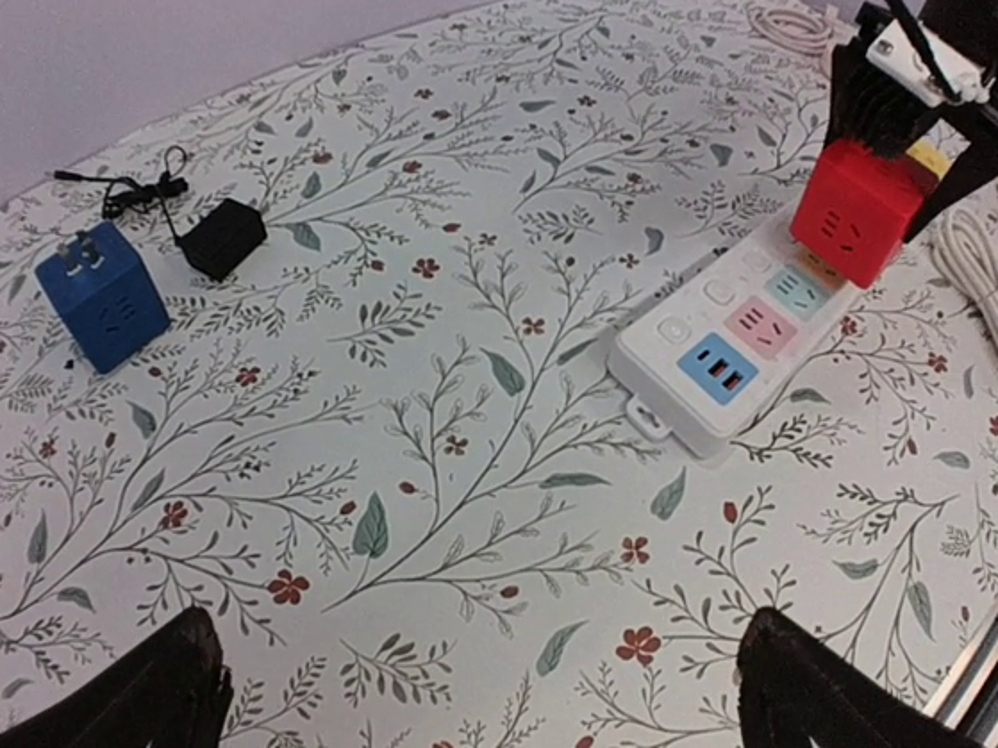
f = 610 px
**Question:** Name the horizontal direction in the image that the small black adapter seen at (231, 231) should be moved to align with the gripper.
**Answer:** right

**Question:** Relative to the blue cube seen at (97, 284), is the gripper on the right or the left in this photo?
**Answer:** right

